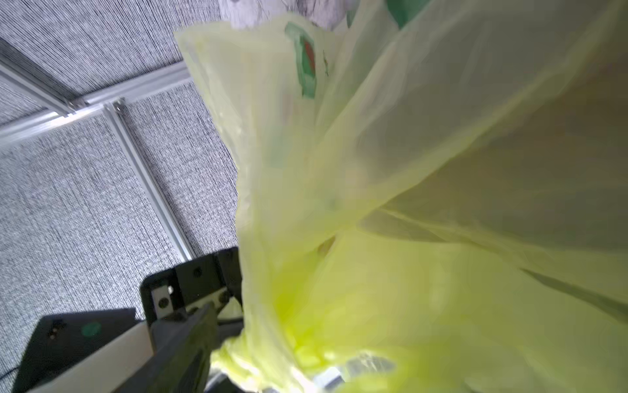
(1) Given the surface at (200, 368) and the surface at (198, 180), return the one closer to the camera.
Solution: the surface at (200, 368)
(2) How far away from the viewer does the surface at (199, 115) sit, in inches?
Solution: roughly 29.2 inches
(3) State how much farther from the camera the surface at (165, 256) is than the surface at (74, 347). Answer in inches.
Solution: roughly 20.0 inches
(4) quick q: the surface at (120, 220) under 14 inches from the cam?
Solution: nope
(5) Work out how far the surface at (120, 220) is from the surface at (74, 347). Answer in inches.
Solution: roughly 24.6 inches
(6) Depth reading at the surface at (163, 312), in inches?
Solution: roughly 5.6 inches
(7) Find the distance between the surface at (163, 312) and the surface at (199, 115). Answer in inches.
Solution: roughly 28.6 inches
